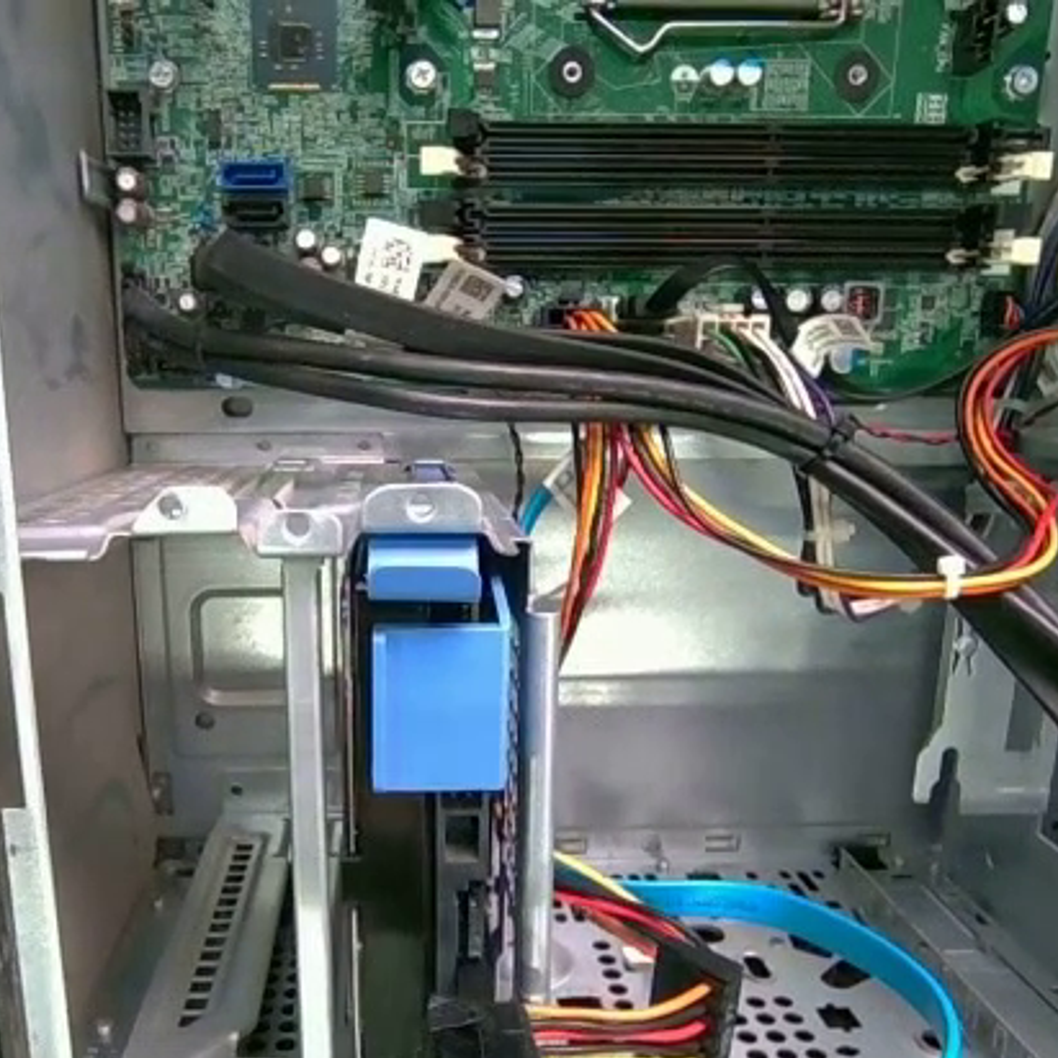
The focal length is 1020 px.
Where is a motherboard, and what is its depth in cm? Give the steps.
Pixel: (598, 142)
Edge pixels: (114, 194), (1025, 194)
Size in the image = 1025 - 114 = 911 px
Real size ≈ 23.7 cm
Depth = focal length * real size / size in the image = 1020 * 23.7 / 911 = 26.5 cm
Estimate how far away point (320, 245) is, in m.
0.271
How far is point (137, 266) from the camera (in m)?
0.271
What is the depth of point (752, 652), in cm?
32.3
